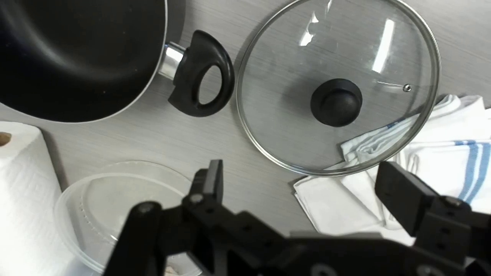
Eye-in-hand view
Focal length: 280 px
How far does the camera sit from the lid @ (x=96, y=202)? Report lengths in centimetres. 49.9
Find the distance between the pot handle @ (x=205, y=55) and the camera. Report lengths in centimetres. 25.1
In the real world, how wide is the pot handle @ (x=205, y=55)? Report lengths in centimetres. 5.5
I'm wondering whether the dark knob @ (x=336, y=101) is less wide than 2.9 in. yes
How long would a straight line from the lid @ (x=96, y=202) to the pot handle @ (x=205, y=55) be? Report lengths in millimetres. 386
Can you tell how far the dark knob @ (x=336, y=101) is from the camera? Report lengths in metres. 0.309
